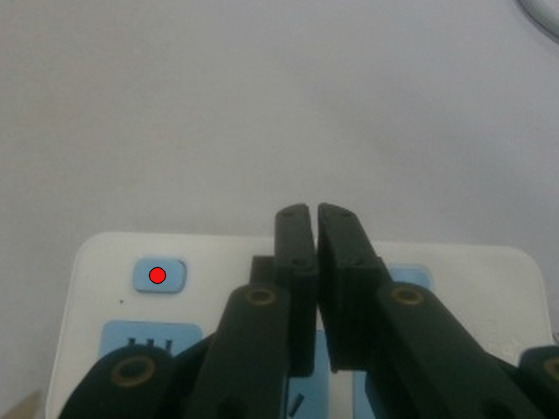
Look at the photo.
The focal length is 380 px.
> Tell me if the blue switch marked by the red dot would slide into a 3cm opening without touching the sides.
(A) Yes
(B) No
(A)
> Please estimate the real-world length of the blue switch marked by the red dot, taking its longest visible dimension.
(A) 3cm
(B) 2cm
(B)
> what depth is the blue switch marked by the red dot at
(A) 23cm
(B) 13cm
(B)
